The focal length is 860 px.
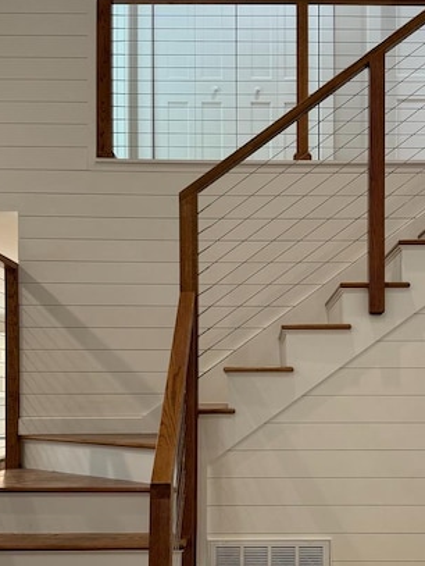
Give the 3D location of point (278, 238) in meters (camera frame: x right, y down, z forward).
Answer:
(0.36, -0.24, 4.76)

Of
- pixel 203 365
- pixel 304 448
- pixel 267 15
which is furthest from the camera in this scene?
pixel 267 15

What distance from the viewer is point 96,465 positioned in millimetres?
4114

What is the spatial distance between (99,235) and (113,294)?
323 millimetres

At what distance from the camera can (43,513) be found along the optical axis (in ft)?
12.2

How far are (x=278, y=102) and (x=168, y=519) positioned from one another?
358cm

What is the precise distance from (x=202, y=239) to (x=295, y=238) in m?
0.51

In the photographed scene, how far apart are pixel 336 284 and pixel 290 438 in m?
1.16

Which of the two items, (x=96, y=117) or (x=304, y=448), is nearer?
(x=304, y=448)

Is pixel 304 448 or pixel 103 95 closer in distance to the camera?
pixel 304 448

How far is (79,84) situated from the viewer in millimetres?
4841

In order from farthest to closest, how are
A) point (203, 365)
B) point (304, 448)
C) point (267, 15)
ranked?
point (267, 15) → point (203, 365) → point (304, 448)

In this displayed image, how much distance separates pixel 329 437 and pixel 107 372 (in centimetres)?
144

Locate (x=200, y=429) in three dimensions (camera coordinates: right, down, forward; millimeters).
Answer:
(-52, 647, 3791)

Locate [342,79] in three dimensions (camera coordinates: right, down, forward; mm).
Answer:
(574, -884, 3872)

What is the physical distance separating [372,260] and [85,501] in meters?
1.64

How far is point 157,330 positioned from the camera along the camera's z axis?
4.72 metres

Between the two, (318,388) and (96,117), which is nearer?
(318,388)

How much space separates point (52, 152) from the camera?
4817 millimetres

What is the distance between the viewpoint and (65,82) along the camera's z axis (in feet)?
15.9

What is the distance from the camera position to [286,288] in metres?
4.72

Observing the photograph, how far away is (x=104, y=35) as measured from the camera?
15.9 ft

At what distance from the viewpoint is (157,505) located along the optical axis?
277 centimetres
